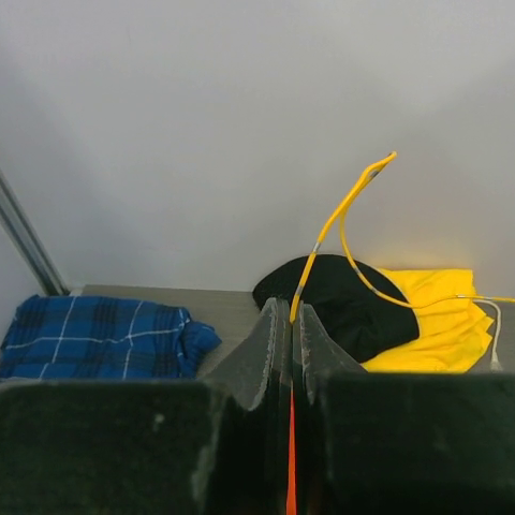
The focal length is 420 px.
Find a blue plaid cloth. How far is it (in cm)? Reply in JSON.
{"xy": [59, 337], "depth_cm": 69.7}
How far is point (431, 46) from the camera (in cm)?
50.1
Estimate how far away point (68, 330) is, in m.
0.71
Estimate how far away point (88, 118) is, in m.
0.58
